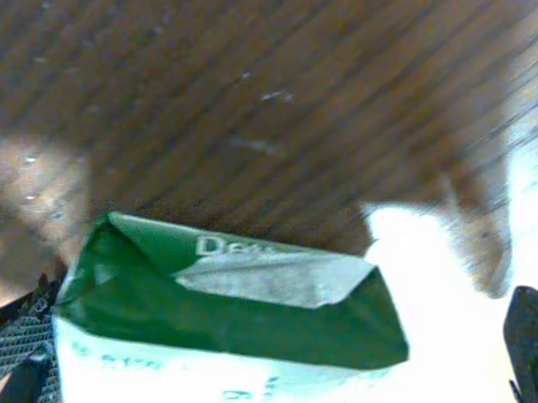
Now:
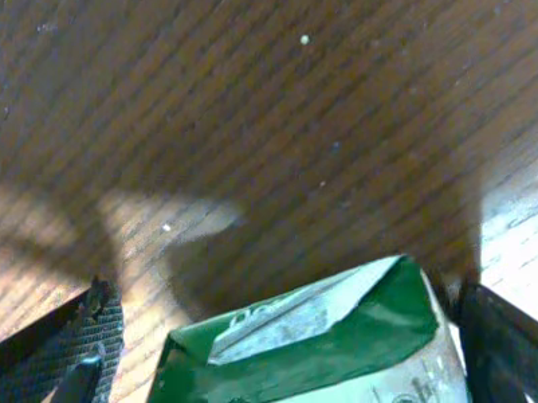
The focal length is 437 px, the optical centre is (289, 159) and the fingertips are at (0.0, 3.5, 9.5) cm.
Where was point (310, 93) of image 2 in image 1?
out of view
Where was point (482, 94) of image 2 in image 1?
[166, 113]
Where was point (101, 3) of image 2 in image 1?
out of view
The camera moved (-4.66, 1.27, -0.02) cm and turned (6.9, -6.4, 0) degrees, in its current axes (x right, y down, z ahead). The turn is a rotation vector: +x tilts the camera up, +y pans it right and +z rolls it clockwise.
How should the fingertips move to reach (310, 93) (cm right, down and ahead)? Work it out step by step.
In image 1: out of view, so can't triangulate
Depth by eye ≈ 7.9 cm
Right of the camera = (x - centre x) × depth / focal length = (310 - 289) × 7.9 / 437 = 0.4 cm
Down from the camera = (y - centre y) × depth / focal length = (93 - 159) × 7.9 / 437 = -1.2 cm
Offset = (right, down, depth) - fingertips = (0.4, -1.2, 7.9) - (0.0, 3.5, 9.5) = (0.4, -4.7, -1.6) cm
Between the fingers? no
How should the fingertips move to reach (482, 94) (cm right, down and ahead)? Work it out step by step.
In image 1: (166, 113)
Lens distortion: small
Without the rotation = (166, 113) rotated by (-6.9, 6.4, 0) degrees = (218, 166)
Parallax in x = 218 - 482 = -264 px
Pixels from centre = 218 - 289 = -71 px
Depth = (focal length × move right - pixels from centre × move ahead) / parallax = (437 × (-4.66) - (-71) × (-0.02)) / (-264) = (-2036.42 - 1.42) / (-264) = -2037.84 / (-264) = 7.7 cm
Right of the camera = (x - centre x) × depth / focal length = (482 - 289) × 7.7 / 437 = 3.4 cm
Down from the camera = (y - centre y) × depth / focal length = (94 - 159) × 7.7 / 437 = -1.1 cm
Offset = (right, down, depth) - fingertips = (3.4, -1.1, 7.7) - (0.0, 3.5, 9.5) = (3.4, -4.6, -1.8) cm
Between the fingers? no
